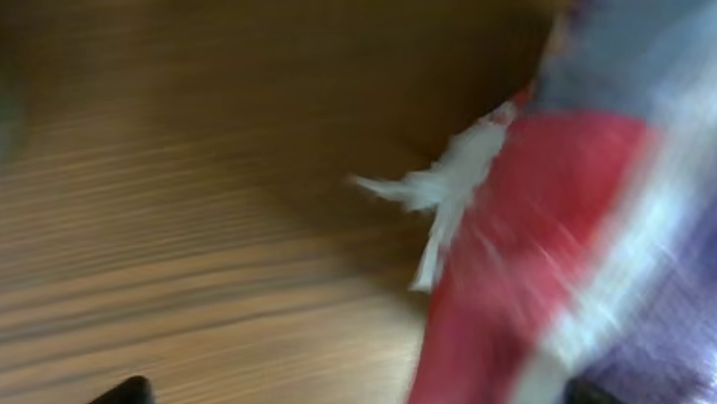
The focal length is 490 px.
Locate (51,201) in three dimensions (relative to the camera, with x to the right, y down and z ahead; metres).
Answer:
(-0.100, 0.000, 0.157)

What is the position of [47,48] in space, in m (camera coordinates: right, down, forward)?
(-0.096, -0.047, 0.151)

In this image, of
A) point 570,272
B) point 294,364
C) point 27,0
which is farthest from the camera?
point 294,364

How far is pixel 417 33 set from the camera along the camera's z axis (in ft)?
0.589

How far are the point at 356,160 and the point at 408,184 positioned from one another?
2.3 cm

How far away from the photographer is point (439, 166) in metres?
0.188

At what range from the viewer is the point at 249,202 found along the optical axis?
17.3 cm

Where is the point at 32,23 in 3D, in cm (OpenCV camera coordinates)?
(-10.0, -5.4, 14.9)

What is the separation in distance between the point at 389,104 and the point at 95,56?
9.8 cm

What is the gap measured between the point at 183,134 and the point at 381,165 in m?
0.071

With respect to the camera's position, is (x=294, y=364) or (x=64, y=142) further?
(x=294, y=364)

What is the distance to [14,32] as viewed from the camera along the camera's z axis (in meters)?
0.148

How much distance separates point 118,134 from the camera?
0.159 metres

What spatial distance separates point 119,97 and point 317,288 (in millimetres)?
94

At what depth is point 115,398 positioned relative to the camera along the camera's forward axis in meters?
0.080

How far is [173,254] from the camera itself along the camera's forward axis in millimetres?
169

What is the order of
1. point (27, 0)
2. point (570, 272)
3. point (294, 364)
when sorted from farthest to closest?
point (294, 364) > point (27, 0) > point (570, 272)

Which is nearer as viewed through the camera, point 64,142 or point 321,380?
point 64,142

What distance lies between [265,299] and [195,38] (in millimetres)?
93

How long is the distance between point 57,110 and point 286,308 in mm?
101

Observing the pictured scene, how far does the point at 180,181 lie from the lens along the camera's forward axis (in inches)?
6.54

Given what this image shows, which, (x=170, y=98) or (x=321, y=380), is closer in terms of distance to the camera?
(x=170, y=98)

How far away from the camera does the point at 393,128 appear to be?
0.597 ft
